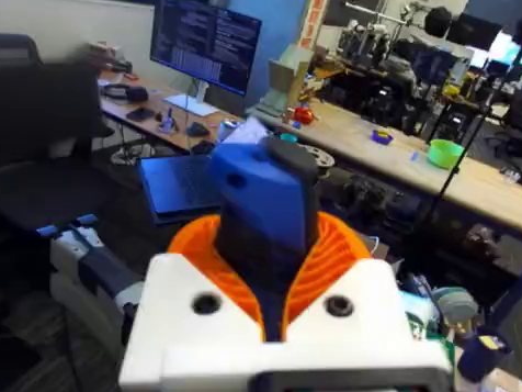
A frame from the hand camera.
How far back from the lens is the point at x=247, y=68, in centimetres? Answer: 187.3
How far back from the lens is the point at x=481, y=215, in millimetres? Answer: 1978
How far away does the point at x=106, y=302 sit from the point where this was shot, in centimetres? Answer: 53.9
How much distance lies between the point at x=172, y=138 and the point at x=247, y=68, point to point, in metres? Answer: 0.502
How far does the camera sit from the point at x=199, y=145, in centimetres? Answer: 168.6
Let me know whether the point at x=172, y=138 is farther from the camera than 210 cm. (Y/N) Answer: N
